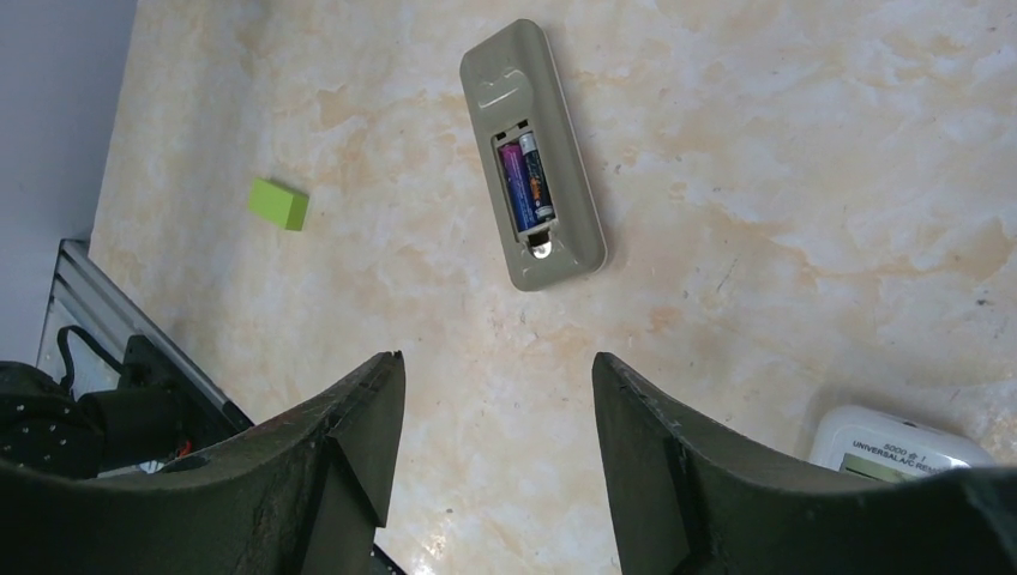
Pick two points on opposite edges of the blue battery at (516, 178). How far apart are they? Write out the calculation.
True size ≈ 4.3 cm
Endpoints: (508, 144), (528, 228)
Size in the image = √((528 - 508)² + (228 - 144)²) = 86 px
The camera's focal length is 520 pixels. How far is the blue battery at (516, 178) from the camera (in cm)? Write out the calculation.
Depth = focal length × true size / size in the image = 520 × 4.3 / 86 = 26.0 cm
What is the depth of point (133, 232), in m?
0.501
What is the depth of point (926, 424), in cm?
18.4
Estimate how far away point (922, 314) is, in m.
0.185
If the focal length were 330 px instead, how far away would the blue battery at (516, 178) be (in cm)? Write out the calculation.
Depth = focal length × true size / size in the image = 330 × 4.3 / 86 = 16.5 cm
